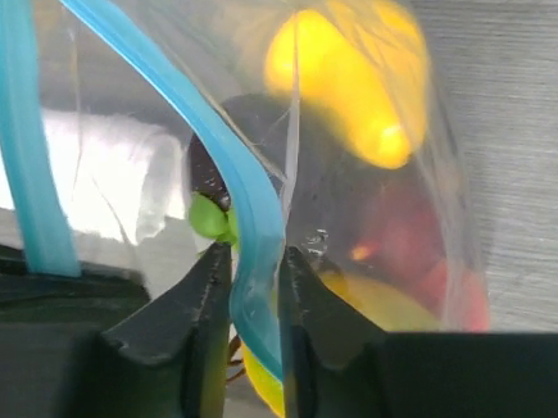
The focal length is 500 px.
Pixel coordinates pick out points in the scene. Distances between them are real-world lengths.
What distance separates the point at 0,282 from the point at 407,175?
10.41 inches

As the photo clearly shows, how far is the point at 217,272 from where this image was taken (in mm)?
119

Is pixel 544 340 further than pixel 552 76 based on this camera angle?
No

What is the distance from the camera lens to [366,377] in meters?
0.039

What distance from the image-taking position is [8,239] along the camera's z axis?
17.21 inches

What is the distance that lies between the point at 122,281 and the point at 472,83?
0.806ft

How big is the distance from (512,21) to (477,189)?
0.102 meters

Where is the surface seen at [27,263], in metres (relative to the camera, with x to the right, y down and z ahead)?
(-0.066, 0.014, 0.130)

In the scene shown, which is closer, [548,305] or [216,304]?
[216,304]

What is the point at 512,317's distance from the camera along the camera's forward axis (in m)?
0.346

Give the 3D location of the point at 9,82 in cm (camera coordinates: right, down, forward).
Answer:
(-6.3, -2.9, 11.3)

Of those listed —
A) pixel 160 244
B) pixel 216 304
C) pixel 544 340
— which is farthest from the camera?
pixel 160 244

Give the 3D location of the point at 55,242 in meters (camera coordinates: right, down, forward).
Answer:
(-0.059, 0.009, 0.131)

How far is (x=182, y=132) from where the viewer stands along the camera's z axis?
35.5 centimetres

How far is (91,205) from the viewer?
14.74 inches

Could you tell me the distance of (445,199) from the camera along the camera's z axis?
1.084 feet

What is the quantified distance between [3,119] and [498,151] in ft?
0.928

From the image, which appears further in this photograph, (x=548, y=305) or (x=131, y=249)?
(x=131, y=249)

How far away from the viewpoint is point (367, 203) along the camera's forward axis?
33.8 cm

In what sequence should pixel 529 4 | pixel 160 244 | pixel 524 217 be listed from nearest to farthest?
pixel 529 4
pixel 524 217
pixel 160 244

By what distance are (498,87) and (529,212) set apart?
0.082m

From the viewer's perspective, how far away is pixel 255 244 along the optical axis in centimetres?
13.5

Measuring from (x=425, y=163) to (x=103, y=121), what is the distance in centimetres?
23.0
